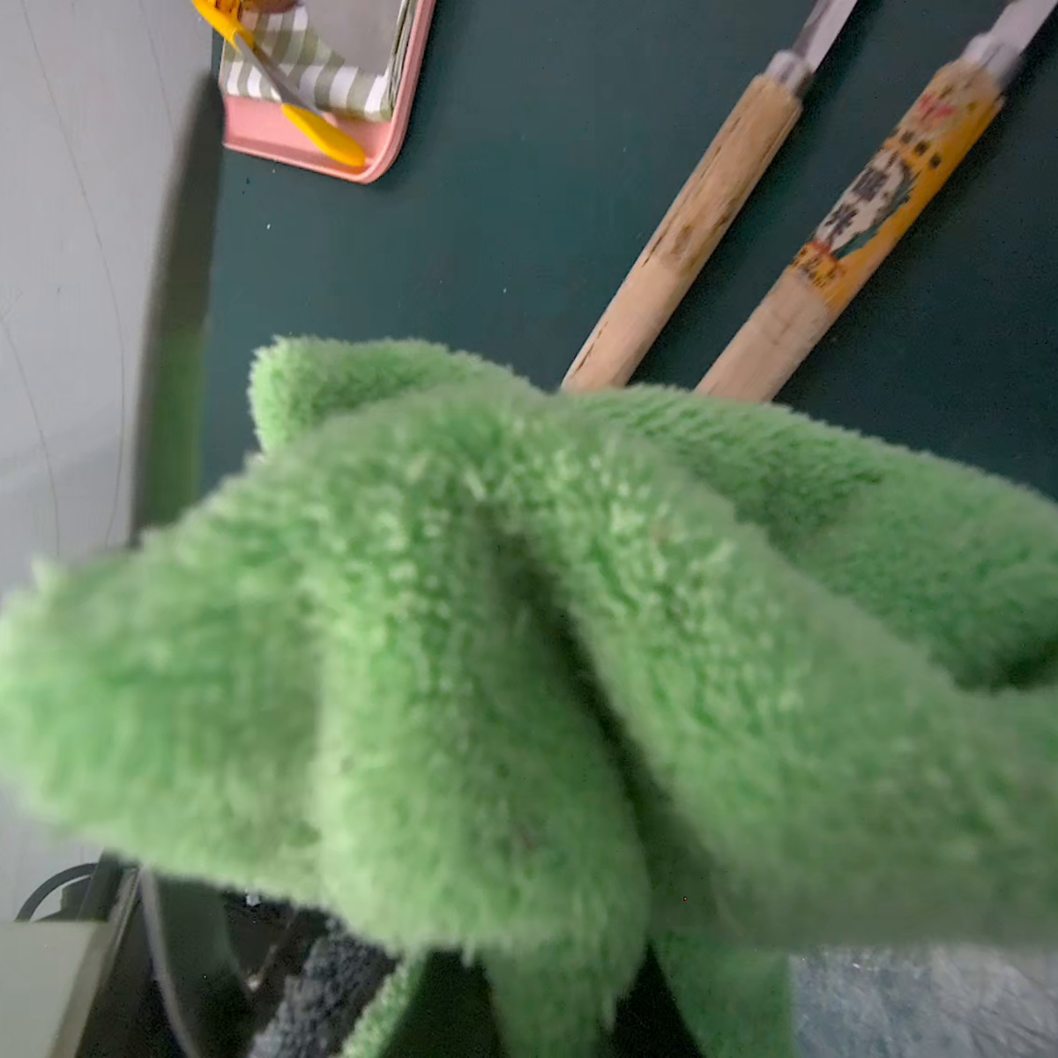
Should a gripper that must stay clear of the orange label seen at (948,119) avoid moving right from the plain handle seen at (754,130), as seen by the camera?
[1] yes [2] no
1

If the image's left-right axis were reversed, which side of the plain handle seen at (754,130) would the orange label seen at (948,119) be on: left or right?
[1] right [2] left
2

